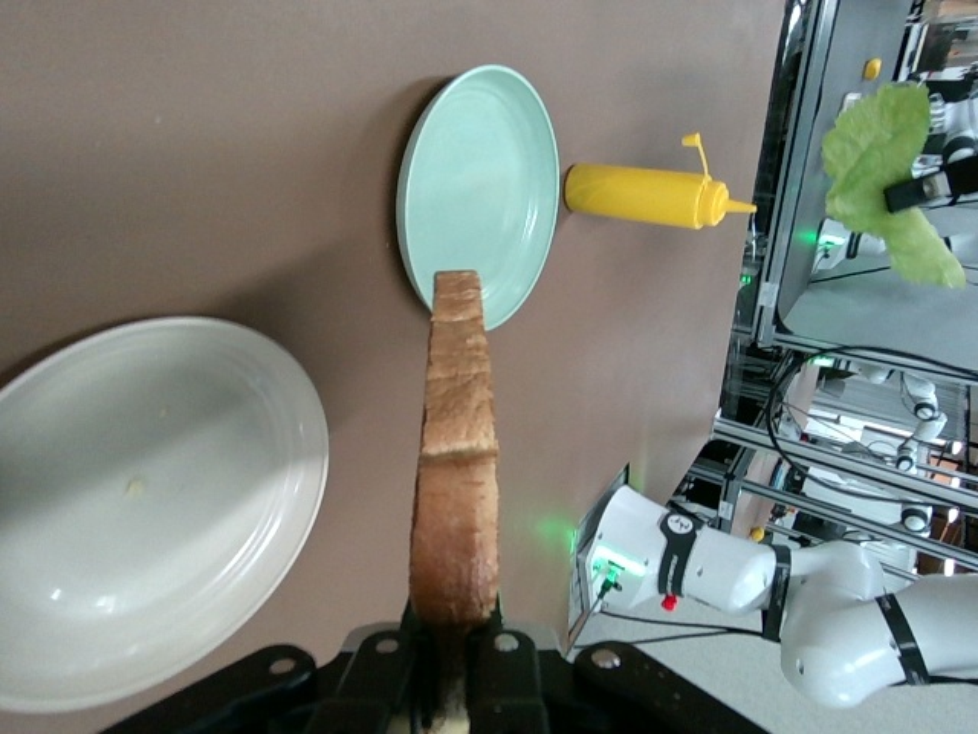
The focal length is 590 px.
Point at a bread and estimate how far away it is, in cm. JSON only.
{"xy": [456, 493], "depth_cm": 12.1}
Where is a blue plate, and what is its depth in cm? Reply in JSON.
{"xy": [480, 168], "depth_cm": 46.5}
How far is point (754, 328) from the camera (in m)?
1.921
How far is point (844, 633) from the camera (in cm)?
71.5
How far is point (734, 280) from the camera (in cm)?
130.0
